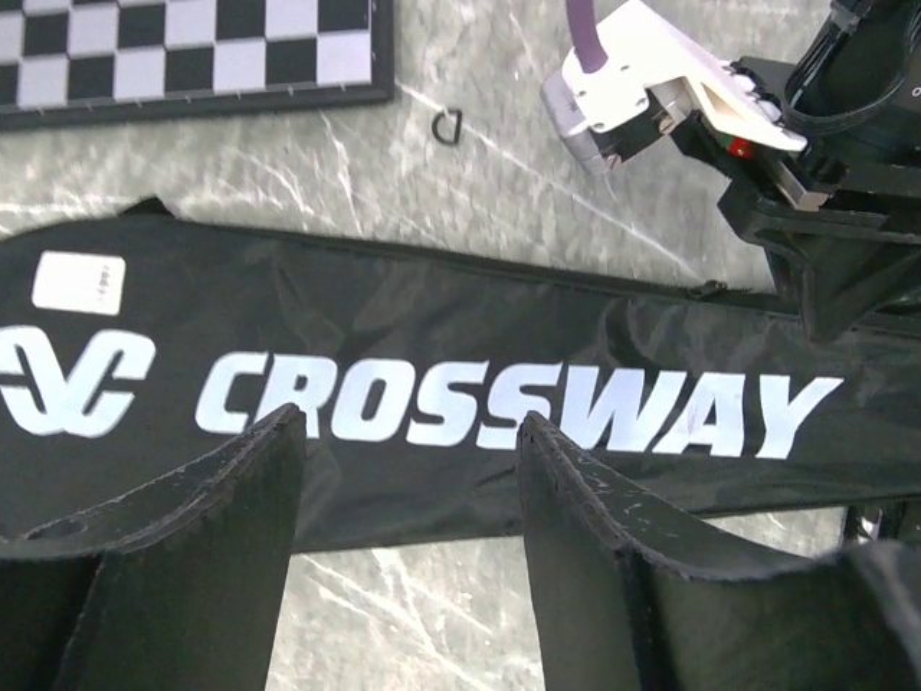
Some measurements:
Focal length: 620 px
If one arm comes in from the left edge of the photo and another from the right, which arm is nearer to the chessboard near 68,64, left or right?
Left

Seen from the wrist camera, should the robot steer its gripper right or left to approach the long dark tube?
Right

